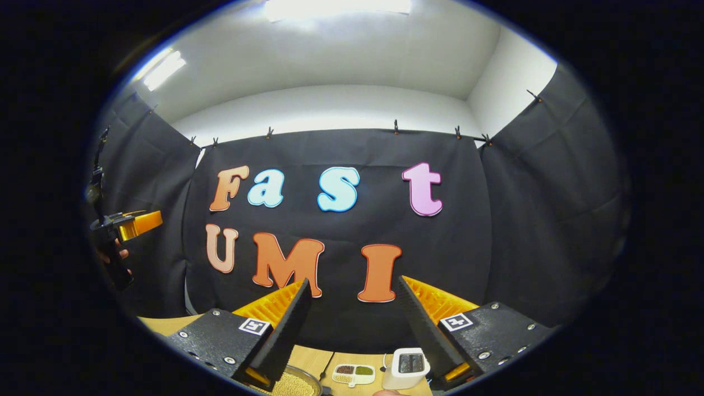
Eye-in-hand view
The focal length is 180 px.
Looking through the camera, the surface at (249, 243) is about 27.4 in away.
The 3D distance between the surface at (232, 255) and the surface at (296, 257) comes to 13.7 in.
The distance from the camera to the surface at (280, 216) is 29.1 in.
